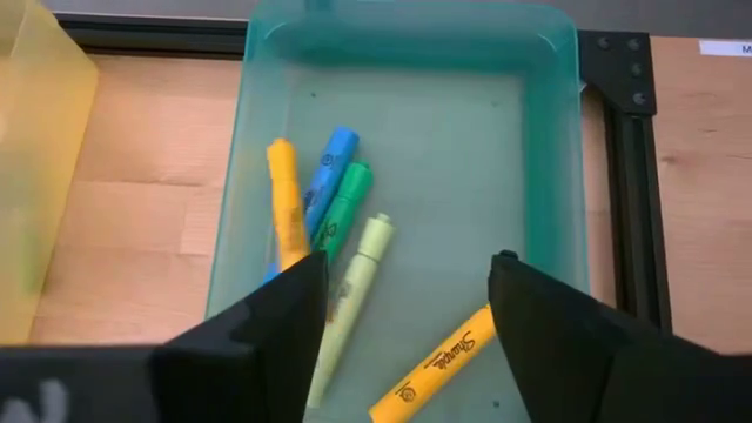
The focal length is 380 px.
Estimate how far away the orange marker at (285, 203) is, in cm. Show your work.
Real size ≈ 1.6 cm
Edges: (273, 205), (302, 202)
Apparent size = √((302 - 273)² + (205 - 202)²) = 29 px
Distance from the camera = focal length × real size / apparent size = 380 × 1.6 / 29 = 21.0 cm
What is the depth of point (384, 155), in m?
0.25
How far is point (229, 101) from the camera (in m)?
0.27
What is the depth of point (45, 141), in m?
0.23
